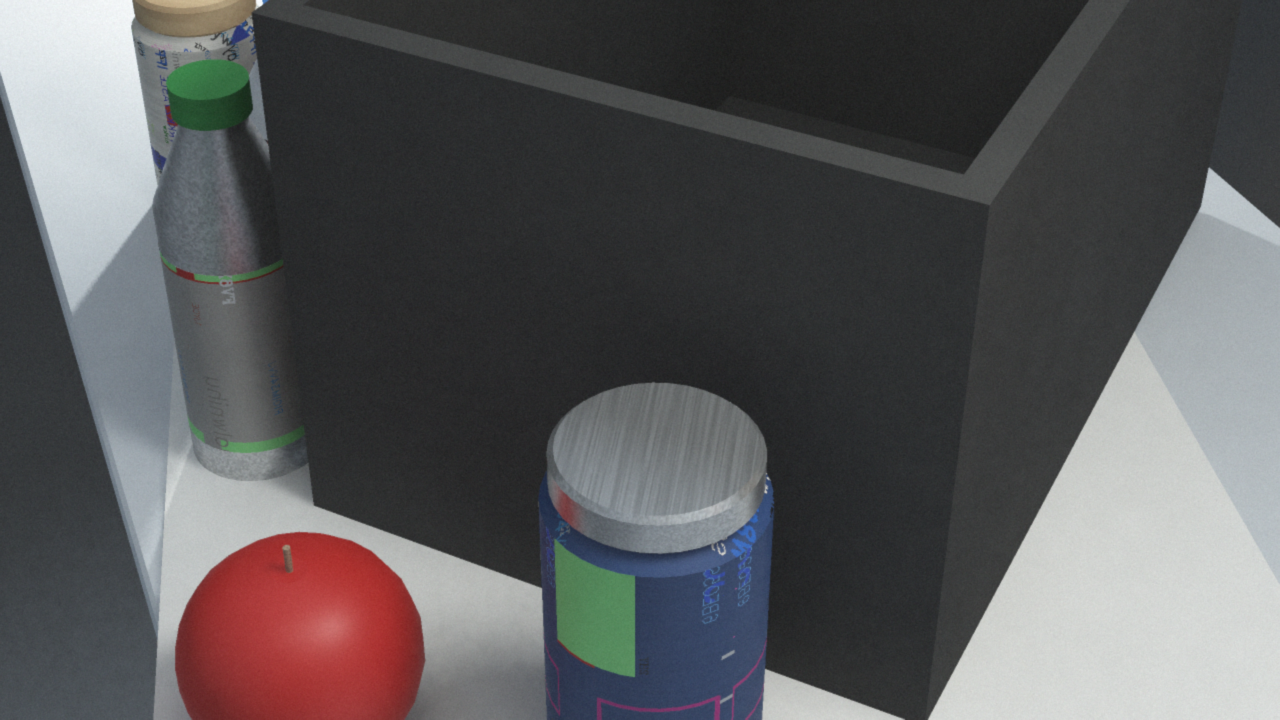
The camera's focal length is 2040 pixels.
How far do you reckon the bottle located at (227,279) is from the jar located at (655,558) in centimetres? 24.7 centimeters
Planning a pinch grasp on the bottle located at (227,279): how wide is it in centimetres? 4.6 centimeters
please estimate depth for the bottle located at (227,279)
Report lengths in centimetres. 76.9 centimeters
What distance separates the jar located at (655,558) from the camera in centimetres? 60.4 centimeters
